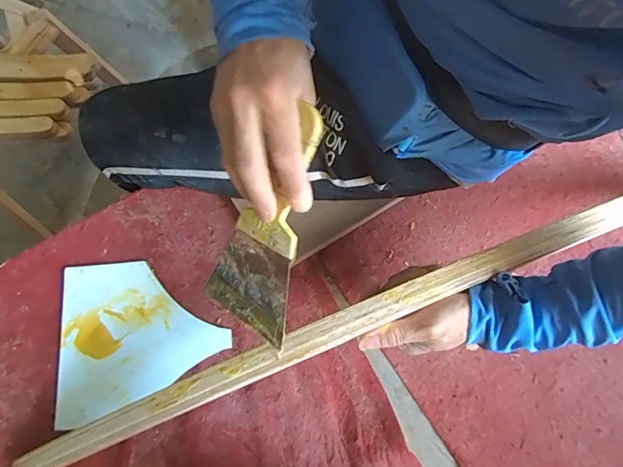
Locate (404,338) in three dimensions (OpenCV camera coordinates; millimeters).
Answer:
(84, 95, 370)

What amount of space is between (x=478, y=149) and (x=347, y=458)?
0.352 meters

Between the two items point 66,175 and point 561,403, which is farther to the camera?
point 66,175

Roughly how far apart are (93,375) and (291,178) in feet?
1.153

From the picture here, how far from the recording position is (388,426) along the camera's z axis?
449 millimetres

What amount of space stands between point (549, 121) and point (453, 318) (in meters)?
0.176

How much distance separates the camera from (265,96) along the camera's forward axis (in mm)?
275

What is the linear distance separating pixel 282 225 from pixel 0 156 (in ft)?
4.445

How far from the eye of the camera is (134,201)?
51.7 centimetres

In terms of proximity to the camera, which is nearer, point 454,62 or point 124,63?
point 454,62

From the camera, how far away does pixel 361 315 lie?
0.362 m

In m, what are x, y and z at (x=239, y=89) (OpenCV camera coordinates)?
(-0.051, -0.101, 0.280)

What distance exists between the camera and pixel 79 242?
1.636 ft

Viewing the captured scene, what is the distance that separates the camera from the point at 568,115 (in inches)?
10.29

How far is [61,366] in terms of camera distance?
1.487 feet

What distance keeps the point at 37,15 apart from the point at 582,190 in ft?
4.027

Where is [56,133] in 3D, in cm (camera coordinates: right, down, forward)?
(-55.9, -21.9, 85.6)

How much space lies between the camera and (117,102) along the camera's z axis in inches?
18.55

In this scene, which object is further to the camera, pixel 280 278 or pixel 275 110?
pixel 280 278

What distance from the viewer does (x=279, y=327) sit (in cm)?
35.3

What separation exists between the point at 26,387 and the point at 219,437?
23.5 cm

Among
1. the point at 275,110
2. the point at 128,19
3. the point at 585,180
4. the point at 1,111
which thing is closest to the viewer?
the point at 275,110

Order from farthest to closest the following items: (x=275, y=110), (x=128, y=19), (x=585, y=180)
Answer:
(x=128, y=19)
(x=585, y=180)
(x=275, y=110)
